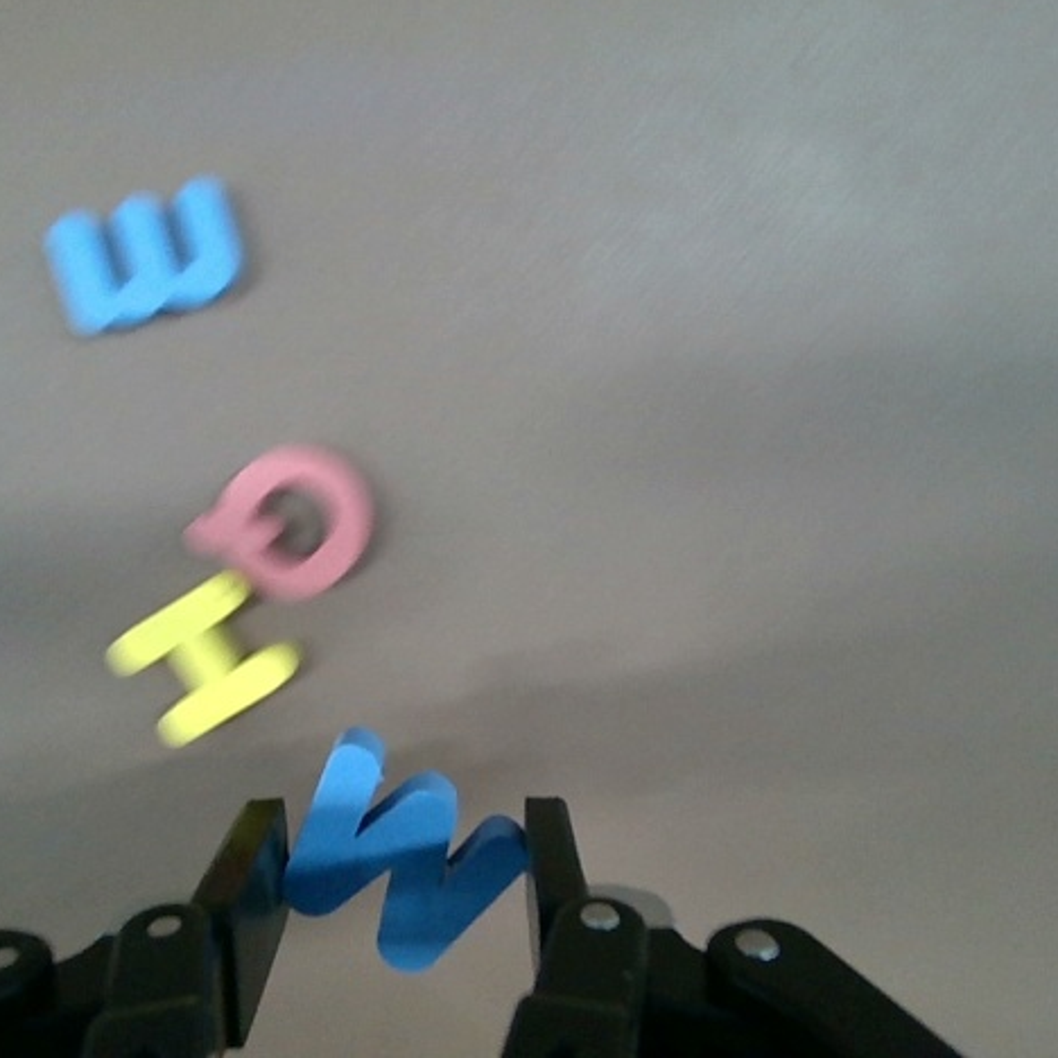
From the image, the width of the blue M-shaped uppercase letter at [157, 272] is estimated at 2.4 centimeters.
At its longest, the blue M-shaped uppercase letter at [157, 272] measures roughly 3.9 centimeters.
